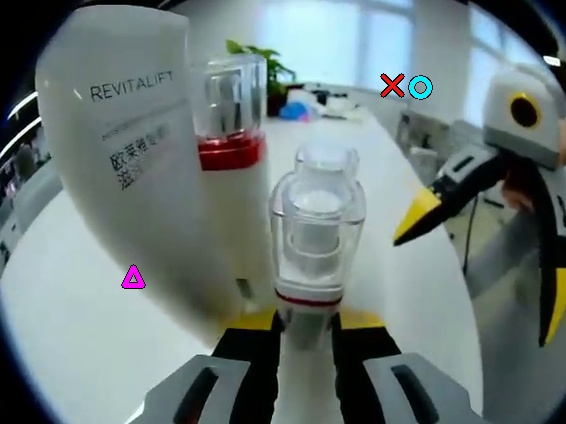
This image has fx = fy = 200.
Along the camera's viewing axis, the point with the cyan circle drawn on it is 1398 mm out.
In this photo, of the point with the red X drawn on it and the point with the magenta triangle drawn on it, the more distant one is the point with the red X drawn on it.
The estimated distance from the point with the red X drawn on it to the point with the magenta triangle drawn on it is 2282 mm.
